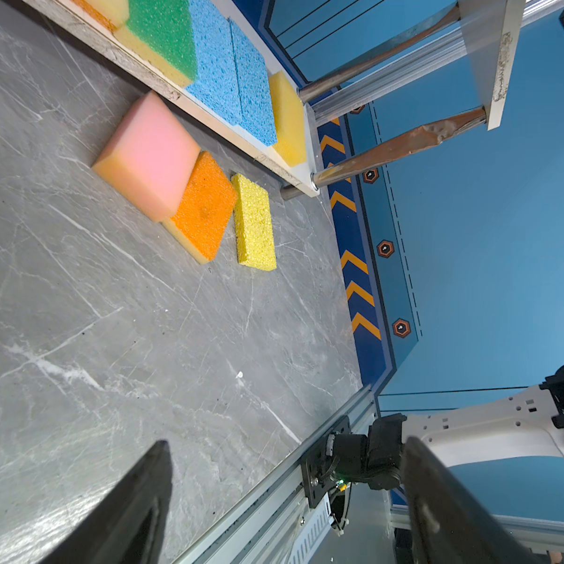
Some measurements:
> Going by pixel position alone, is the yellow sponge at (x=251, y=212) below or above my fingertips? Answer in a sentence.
In the picture, the yellow sponge at (x=251, y=212) is above the fingertips.
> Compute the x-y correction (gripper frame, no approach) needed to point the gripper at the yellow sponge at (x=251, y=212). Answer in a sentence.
Move the gripper 4.7 centimeters left and 3.9 centimeters down.
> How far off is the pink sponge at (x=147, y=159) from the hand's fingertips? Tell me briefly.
27.8 centimeters from the fingertips.
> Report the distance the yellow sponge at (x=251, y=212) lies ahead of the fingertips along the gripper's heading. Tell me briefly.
Approx. 38.3 centimeters.
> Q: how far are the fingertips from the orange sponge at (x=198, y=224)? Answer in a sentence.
I estimate 29.0 centimeters.
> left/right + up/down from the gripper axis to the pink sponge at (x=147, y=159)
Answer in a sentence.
The sideways and vertical offset from the gripper's axis to the pink sponge at (x=147, y=159) is 12.5 centimeters left and 4.7 centimeters up.
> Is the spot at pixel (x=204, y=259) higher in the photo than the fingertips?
Yes.
